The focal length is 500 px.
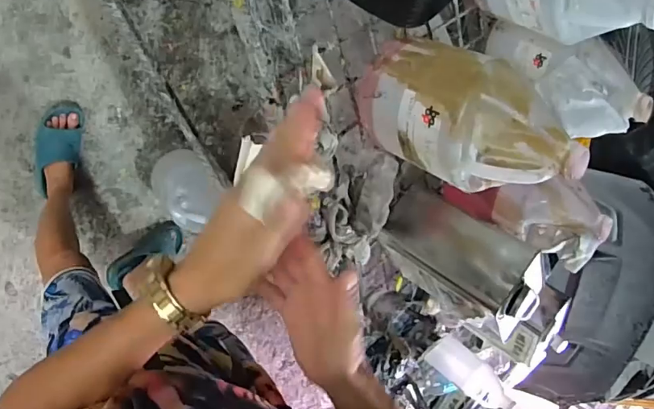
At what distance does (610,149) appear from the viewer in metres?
1.58

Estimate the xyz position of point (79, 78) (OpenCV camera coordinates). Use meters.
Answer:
(-0.583, -0.290, 1.041)

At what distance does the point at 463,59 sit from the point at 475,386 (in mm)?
724

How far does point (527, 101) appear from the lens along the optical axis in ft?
1.61

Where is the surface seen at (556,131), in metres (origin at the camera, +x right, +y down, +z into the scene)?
(0.242, -0.060, 0.474)

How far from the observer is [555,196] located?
26.97 inches

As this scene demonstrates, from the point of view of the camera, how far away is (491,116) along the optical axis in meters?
0.50

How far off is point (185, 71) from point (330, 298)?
0.97 meters

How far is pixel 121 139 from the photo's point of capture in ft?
3.84

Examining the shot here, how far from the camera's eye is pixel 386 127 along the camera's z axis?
1.942ft

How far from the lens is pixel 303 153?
336 millimetres

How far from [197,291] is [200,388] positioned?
0.454 feet

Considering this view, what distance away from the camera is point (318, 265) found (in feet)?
1.36

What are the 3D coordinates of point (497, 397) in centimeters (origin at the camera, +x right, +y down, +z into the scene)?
(38.3, 42.4, 96.7)

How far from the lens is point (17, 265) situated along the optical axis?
3.697ft
